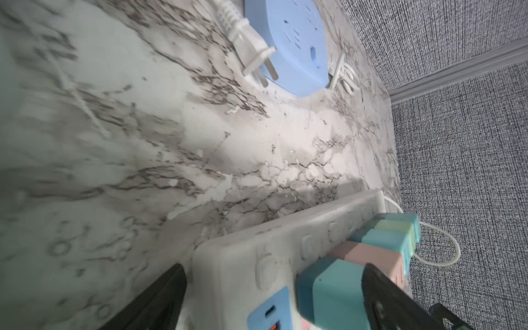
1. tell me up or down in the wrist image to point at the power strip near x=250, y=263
Up.
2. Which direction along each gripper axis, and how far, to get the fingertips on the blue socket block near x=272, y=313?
Right 1 mm / down 12 mm / back 12 mm.
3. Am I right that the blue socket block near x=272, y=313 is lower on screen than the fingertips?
Yes.
